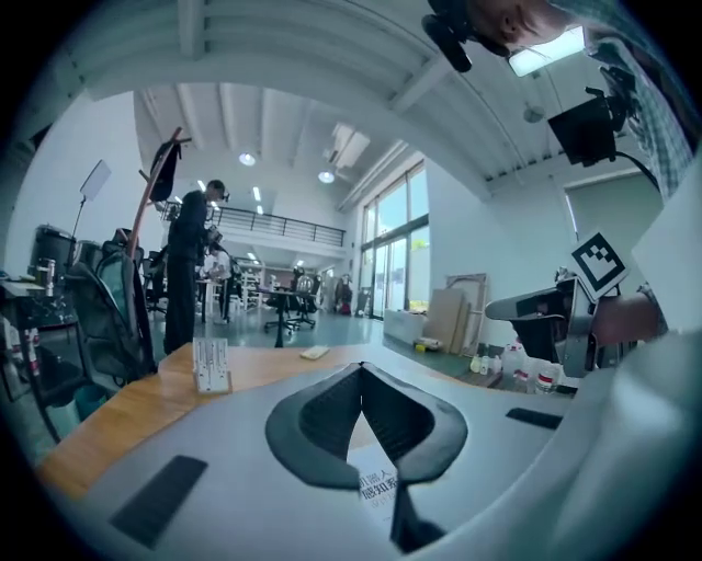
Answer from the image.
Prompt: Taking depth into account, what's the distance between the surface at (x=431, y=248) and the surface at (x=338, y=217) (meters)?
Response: approximately 4.10m

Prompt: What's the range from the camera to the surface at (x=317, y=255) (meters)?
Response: approximately 5.80m

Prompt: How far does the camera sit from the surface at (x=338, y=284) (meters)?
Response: approximately 5.55m

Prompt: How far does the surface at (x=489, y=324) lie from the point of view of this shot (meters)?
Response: approximately 1.98m

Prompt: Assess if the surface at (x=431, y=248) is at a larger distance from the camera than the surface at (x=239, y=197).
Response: no

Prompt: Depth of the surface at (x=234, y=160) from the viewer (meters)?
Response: approximately 3.83m

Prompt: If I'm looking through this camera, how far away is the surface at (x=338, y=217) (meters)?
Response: approximately 6.03m

